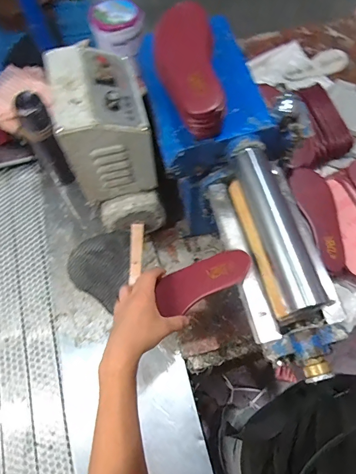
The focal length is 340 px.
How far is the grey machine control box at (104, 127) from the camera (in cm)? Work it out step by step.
Endpoints: (81, 42), (127, 229)
Physical size ≈ 37.7 cm
Size in pixels = √((127 - 81)² + (229 - 42)²) = 193 px
Depth = focal length × physical size / size in pixels = 340 × 37.7 / 193 = 66.4 cm
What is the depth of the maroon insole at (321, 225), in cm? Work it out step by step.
Endpoints: (299, 167), (345, 269)
Physical size ≈ 23.5 cm
Size in pixels = √((345 - 299)² + (269 - 167)²) = 112 px
Depth = focal length × physical size / size in pixels = 340 × 23.5 / 112 = 71.3 cm
